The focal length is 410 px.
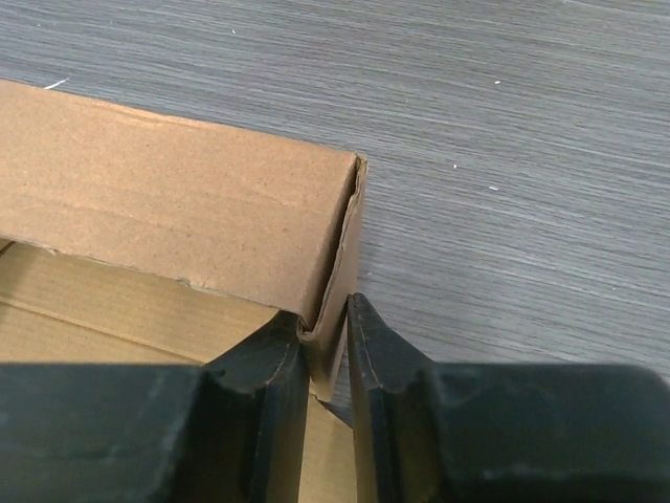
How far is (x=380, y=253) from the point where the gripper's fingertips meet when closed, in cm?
5.2

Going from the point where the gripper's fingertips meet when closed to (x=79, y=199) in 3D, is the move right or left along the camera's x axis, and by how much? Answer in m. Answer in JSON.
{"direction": "left", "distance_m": 0.065}

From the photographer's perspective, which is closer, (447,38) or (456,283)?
(456,283)

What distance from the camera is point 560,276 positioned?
0.18 metres

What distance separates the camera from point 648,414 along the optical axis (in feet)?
0.11

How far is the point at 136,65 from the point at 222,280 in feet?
0.66

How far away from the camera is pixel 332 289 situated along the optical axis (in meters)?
0.11

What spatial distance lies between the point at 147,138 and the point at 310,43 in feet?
0.50

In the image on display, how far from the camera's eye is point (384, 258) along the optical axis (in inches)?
7.53

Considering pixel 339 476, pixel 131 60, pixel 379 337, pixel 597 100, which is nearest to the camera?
pixel 379 337

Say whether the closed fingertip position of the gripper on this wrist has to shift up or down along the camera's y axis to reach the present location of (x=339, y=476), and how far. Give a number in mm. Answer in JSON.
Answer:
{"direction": "down", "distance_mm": 71}

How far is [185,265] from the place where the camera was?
99mm

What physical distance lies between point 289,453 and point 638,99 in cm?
24.4

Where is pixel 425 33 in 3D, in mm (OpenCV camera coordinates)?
(51, -124, 232)

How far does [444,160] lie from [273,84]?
0.338ft

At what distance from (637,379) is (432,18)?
9.83 inches

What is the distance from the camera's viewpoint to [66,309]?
0.19m

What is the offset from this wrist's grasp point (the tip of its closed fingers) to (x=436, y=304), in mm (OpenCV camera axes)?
(47, 6, 34)

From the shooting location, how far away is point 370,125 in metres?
0.21

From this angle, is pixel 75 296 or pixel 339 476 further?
pixel 75 296

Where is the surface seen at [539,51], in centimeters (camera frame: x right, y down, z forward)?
(11.2, -11.0, 22.4)

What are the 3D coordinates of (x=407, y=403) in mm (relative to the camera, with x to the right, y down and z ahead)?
(7, 16, 43)

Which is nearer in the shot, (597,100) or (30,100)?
(30,100)

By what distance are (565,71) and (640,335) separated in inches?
5.54

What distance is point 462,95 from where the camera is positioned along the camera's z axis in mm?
218

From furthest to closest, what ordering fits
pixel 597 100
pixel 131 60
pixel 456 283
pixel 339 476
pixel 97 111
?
pixel 131 60
pixel 597 100
pixel 456 283
pixel 339 476
pixel 97 111

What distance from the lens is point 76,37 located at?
24.6 centimetres
